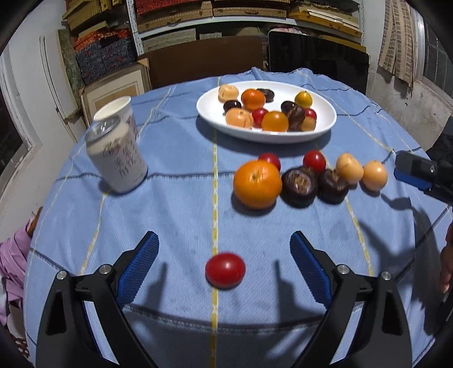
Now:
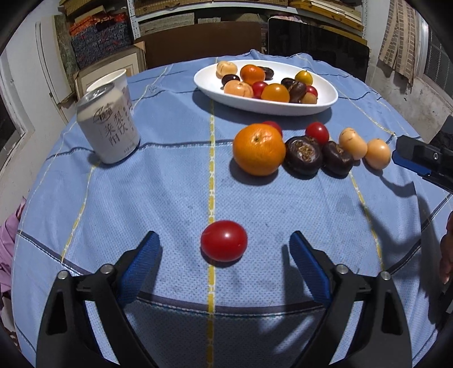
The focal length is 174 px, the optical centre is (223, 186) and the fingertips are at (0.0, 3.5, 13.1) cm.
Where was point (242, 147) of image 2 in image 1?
[242, 184]
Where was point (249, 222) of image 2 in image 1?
[248, 251]
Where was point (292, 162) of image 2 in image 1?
[288, 194]
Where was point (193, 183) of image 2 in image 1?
[198, 214]
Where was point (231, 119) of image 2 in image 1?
[233, 148]
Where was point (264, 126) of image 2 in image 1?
[262, 163]
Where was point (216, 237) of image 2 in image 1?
[219, 266]
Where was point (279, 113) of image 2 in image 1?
[278, 141]
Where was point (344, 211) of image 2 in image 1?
[337, 237]
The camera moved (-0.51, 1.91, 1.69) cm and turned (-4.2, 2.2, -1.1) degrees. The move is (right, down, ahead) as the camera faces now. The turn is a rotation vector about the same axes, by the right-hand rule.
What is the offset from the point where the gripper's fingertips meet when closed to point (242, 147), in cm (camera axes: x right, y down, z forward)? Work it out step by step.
Same point in image 1: (242, 184)
Lens distortion: small
With the camera's turn undone = (242, 184) rotated by (4.2, -2.2, 1.1) degrees = (235, 172)
Shift in y = 172 - 147 = 25 px
Pixels from centre = 172 - 186 = -14 px
Depth = (focal length · move down - pixels from centre · move ahead) / shift = (174 · 1.91 - (-14) · 1.69) / 25 = (332.34 - (-23.66)) / 25 = 356 / 25 = 14.2 cm
Right of the camera = (x - centre x) · depth / focal length = (242 - 223) · 14.2 / 174 = 1.6 cm
Down from the camera = (y - centre y) · depth / focal length = (147 - 186) · 14.2 / 174 = -3.2 cm
Offset = (right, down, depth) - fingertips = (1.6, -3.2, 14.2) - (0.0, 3.5, 13.1) = (1.6, -6.7, 1.1) cm
Between the fingers? no
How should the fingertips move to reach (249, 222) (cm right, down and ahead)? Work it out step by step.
Same point in image 1: (248, 251)
Lens distortion: too large to triangulate
Depth by eye ≈ 13.7 cm
Right of the camera = (x - centre x) · depth / focal length = (249 - 223) · 13.7 / 174 = 2.0 cm
Down from the camera = (y - centre y) · depth / focal length = (222 - 186) · 13.7 / 174 = 2.8 cm
Offset = (right, down, depth) - fingertips = (2.0, 2.8, 13.7) - (0.0, 3.5, 13.1) = (2.0, -0.7, 0.6) cm
Between the fingers? maybe
